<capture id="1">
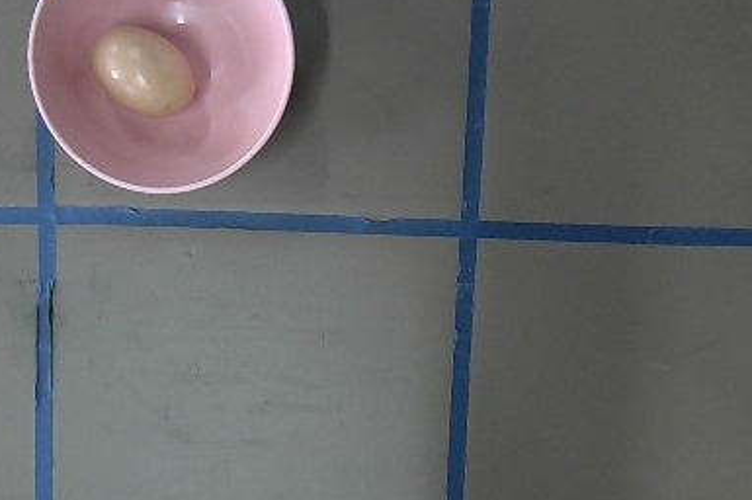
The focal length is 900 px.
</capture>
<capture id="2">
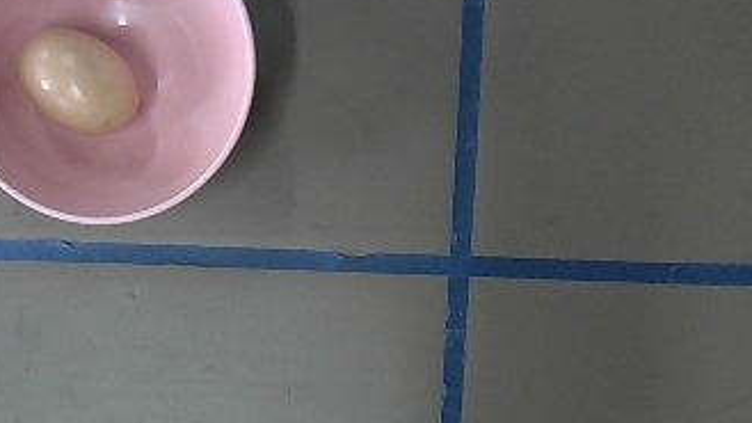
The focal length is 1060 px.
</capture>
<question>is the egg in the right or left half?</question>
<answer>left</answer>
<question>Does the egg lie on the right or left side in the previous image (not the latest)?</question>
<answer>left</answer>
